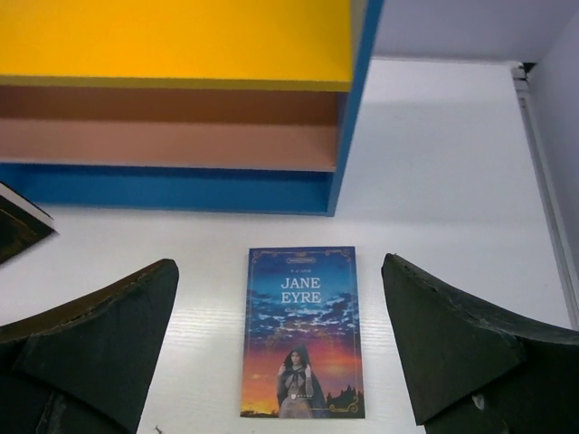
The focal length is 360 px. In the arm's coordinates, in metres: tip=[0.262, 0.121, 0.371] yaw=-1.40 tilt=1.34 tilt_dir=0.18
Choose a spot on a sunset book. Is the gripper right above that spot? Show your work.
Sunset book: at (302, 354)
Going straight down, the gripper lands at: (297, 353)
Offset right in the image ≈ 0.006 m
Offset up in the image ≈ -0.001 m
Image right, in the arm's axes = (cos(yaw), sin(yaw)) = (cos(-1.40), sin(-1.40)) = (0.170, -0.985)
Image up, in the arm's axes = (-sin(yaw), cos(yaw)) = (0.985, 0.170)
Move = offset right × image right + offset up × image up = 0.006 × (0.170, -0.985) + (-0.001) × (0.985, 0.170) = (0.000, -0.006) m
New position = tip + move = (0.262, 0.121) + (0.000, -0.006) = (0.262, 0.115) m
Length of the move = √(0.000² + (-0.006)²) = 0.006 m
Lined up (within 0.02 m)? 0.006 < 0.02, so yes
